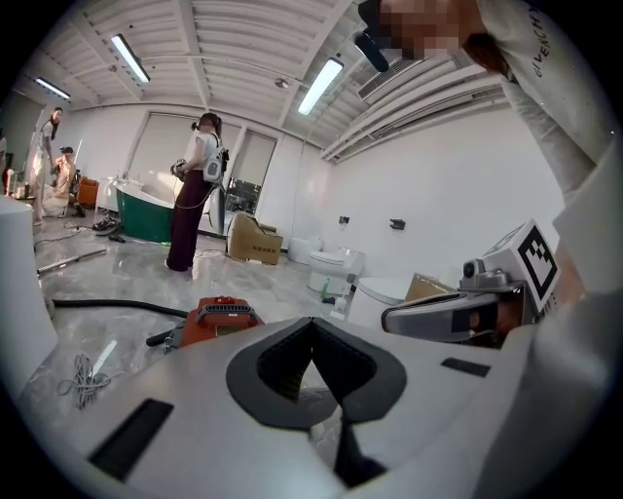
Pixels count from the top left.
<question>Can you tell me whether the vacuum cleaner at (217, 320) or pixel (207, 217) is closer to the camera? Answer in a sentence.</question>
<answer>Of the vacuum cleaner at (217, 320) and pixel (207, 217), the shallower in depth is the vacuum cleaner at (217, 320).</answer>
<question>Can you tell me whether pixel (274, 211) or the person at (196, 189) is closer to the camera? Answer in a sentence.</question>
<answer>Of pixel (274, 211) and the person at (196, 189), the shallower in depth is the person at (196, 189).</answer>
<question>Can you tell me whether pixel (430, 173) or pixel (356, 145) is closer to the camera? Answer in a sentence.</question>
<answer>Of pixel (430, 173) and pixel (356, 145), the shallower in depth is pixel (430, 173).</answer>
